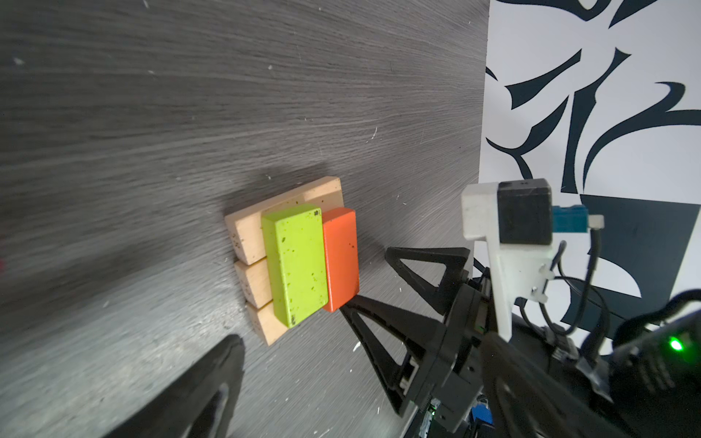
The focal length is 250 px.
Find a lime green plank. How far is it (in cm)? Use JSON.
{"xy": [293, 229], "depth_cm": 12.7}
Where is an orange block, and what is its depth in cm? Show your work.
Location: (339, 218)
Opposite edges: (340, 207), (341, 306)
Size in the image = sqrt((341 - 340)**2 + (306 - 207)**2) = 99 px
Physical size ~ 6.2 cm
Depth = focal length * physical size / size in the image = 250 * 6.2 / 99 = 15.7 cm
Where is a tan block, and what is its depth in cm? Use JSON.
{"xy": [322, 193], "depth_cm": 15.9}
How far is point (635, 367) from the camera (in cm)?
11.4
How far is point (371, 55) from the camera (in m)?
0.200
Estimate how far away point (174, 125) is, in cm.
10.8
